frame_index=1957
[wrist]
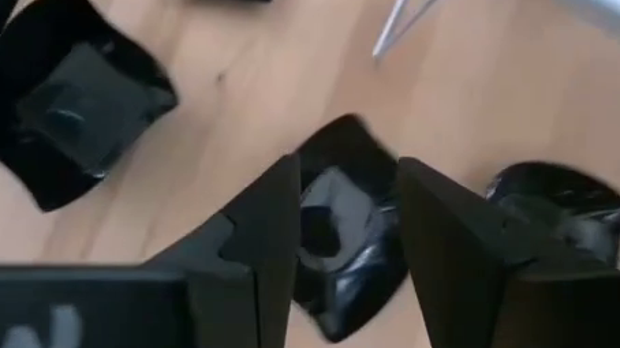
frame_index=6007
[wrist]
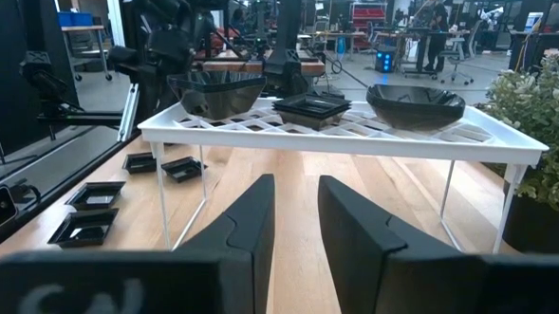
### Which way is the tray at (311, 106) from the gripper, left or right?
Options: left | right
right

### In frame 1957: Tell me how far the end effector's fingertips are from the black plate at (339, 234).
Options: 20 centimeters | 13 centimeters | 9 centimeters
13 centimeters

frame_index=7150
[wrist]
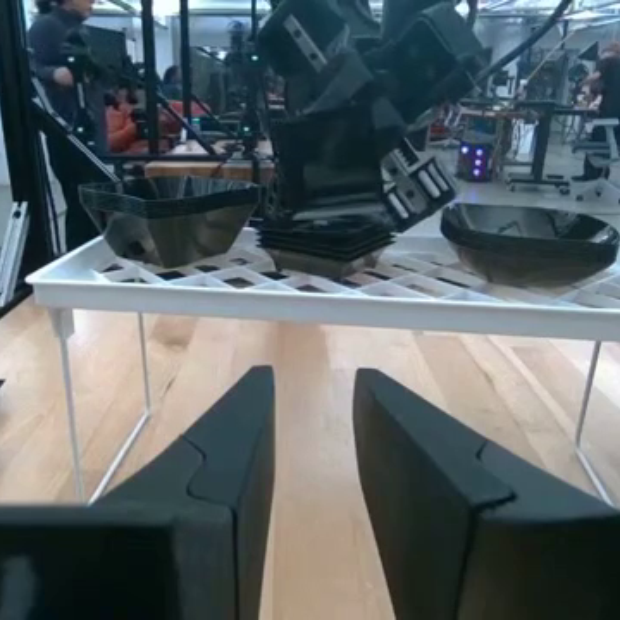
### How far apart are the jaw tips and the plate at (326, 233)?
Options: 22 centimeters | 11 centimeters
22 centimeters

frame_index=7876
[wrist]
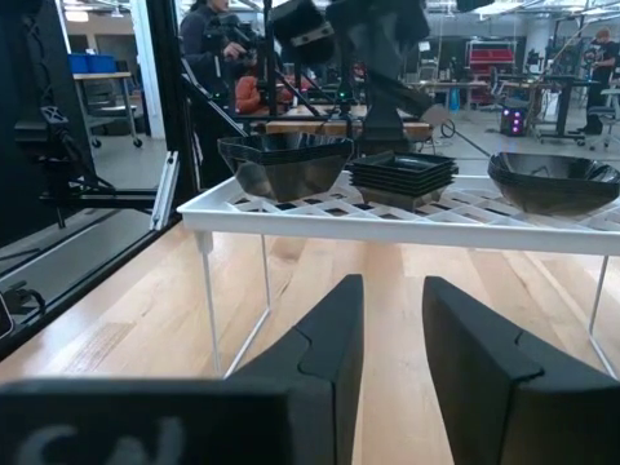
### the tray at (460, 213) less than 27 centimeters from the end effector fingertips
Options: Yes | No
Yes

